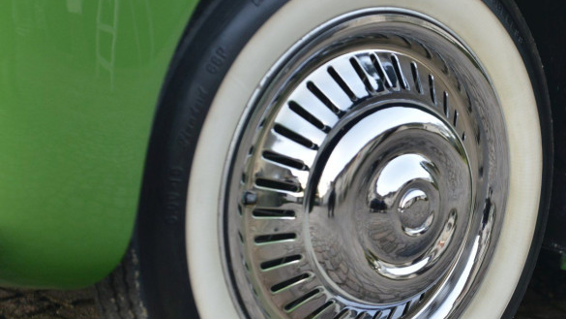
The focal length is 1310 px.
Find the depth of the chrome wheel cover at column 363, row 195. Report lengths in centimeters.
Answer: 136 centimeters
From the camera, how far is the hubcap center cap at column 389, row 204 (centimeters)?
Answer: 138 centimeters
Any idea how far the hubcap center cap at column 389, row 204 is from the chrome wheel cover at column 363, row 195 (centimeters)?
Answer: 3 centimeters
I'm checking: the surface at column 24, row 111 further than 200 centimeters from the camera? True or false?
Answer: false
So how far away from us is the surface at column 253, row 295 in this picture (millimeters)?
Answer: 1289 millimeters
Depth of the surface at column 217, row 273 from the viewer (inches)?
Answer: 49 inches
